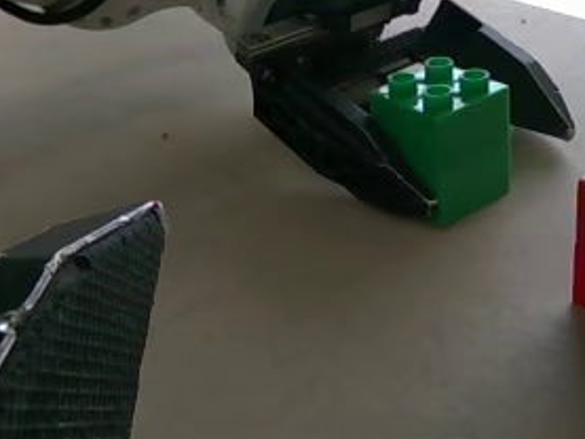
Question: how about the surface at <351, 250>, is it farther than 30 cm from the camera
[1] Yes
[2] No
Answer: 2

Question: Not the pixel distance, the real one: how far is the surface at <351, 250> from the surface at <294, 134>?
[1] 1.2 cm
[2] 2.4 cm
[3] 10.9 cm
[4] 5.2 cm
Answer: 4

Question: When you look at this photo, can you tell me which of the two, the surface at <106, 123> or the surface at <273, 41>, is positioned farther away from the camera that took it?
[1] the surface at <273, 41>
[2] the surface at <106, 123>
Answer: 2

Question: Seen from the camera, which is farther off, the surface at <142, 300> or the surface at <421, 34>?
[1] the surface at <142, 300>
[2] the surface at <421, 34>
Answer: 2

